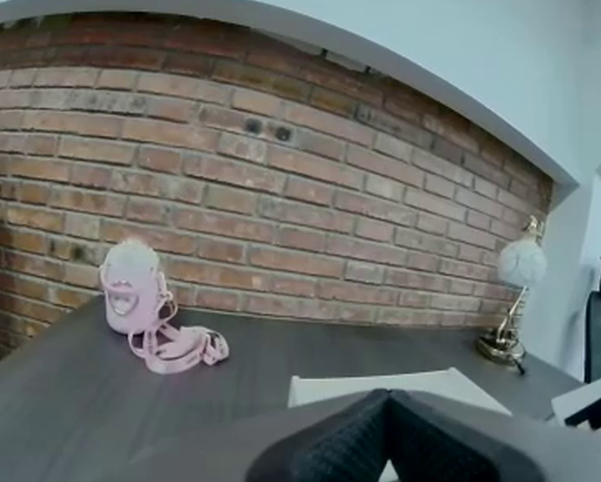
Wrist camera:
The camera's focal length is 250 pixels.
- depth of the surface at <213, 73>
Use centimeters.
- 57.0 cm
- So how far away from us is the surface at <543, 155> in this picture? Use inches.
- 21.9 in
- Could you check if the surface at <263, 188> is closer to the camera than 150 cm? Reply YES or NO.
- YES
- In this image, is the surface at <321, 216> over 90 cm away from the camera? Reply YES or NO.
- NO
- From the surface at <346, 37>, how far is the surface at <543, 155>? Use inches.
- 28.2 in
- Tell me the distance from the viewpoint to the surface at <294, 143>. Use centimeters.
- 60.6 cm
